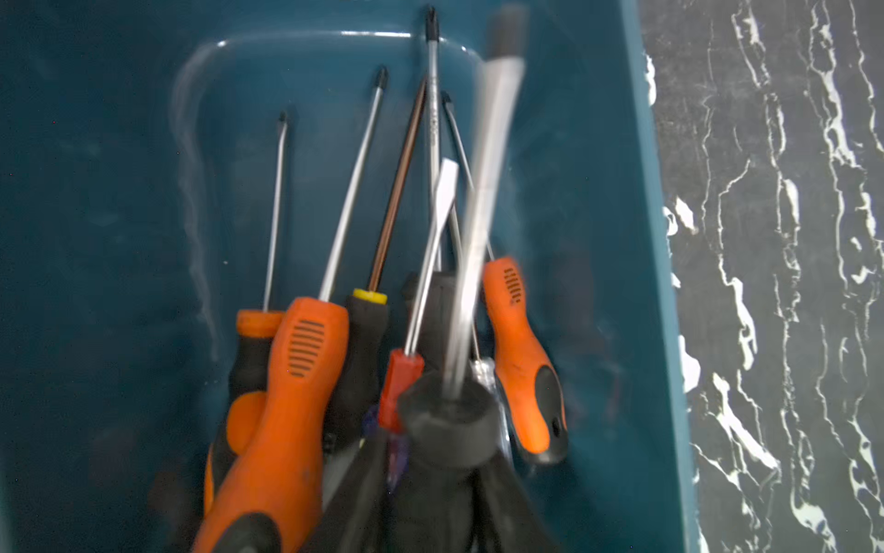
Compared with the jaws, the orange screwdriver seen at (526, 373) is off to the right.
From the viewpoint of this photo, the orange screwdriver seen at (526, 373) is 12.4 cm away.
